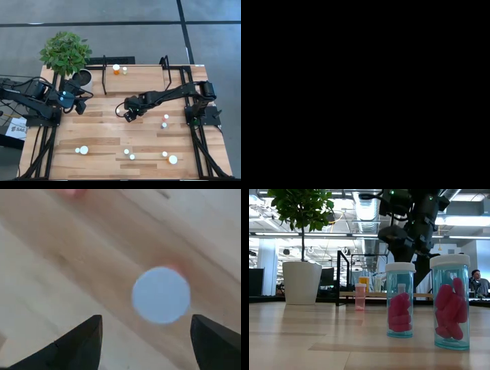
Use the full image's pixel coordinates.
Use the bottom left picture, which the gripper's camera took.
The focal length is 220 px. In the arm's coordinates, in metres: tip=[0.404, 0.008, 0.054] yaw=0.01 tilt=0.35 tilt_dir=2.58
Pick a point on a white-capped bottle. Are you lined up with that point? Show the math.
White-capped bottle: at (160, 295)
Where the gripper would land: (149, 323)
Gap right in the picture ≈ 0.005 m
Gap up in the picture ≈ 0.015 m
Picture right, in the arm's axes = (cos(yaw), sin(yaw)) = (cos(0.01), sin(0.01)) = (1.000, 0.010)
Picture up, in the arm's axes = (-sin(yaw), cos(yaw)) = (-0.010, 1.000)
Move = gap right · picture right + gap up · picture up = 0.005 · (1.000, 0.010) + 0.015 · (-0.010, 1.000) = (0.005, 0.015) m
Target = tip + move = (0.404, 0.008) + (0.005, 0.015) = (0.409, 0.023) m
Distance to move = √(0.005² + 0.015²) = 0.016 m
Lined up (within 0.02 m)? 0.016 < 0.02, so yes
